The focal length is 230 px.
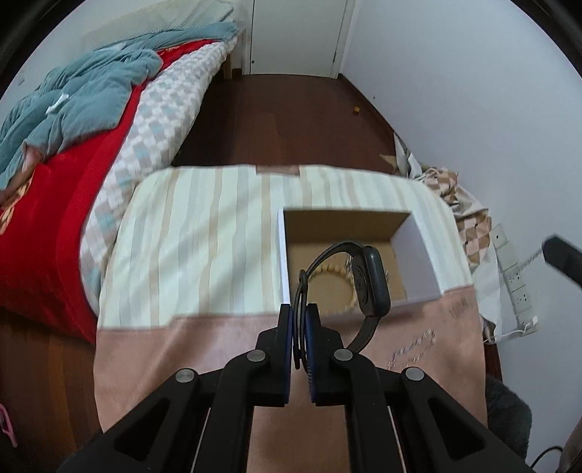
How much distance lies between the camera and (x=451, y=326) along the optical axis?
26.8 centimetres

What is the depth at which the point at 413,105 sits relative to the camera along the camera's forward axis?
1.045 m

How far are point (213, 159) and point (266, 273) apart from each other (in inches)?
37.64

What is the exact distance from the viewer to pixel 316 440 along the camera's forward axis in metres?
0.181

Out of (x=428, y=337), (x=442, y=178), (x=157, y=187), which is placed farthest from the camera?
(x=442, y=178)

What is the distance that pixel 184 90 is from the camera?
56.3 centimetres

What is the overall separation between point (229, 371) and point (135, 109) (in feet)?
2.164

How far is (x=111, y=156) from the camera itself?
1.095 feet

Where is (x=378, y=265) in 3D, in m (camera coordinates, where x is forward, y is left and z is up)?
(0.113, -0.046, -0.015)

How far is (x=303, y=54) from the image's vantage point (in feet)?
5.551

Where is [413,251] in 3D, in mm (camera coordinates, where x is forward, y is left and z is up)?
(274, -161, -18)

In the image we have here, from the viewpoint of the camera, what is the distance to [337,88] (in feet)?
5.825

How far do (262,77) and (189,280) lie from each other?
2171 millimetres

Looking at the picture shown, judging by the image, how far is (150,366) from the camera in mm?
189

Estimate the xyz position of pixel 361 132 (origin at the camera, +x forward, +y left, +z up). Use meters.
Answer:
(1.357, -0.457, 0.689)

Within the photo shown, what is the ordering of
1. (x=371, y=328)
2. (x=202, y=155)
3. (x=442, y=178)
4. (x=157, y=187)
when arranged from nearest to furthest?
1. (x=371, y=328)
2. (x=157, y=187)
3. (x=442, y=178)
4. (x=202, y=155)

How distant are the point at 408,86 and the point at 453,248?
4.010ft

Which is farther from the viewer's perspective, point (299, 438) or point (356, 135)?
point (356, 135)

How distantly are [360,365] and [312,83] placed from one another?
2261 millimetres

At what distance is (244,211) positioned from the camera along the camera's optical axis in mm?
332

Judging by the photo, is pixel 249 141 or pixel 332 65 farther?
pixel 332 65

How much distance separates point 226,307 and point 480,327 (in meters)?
0.403

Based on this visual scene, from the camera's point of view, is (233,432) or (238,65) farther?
(238,65)
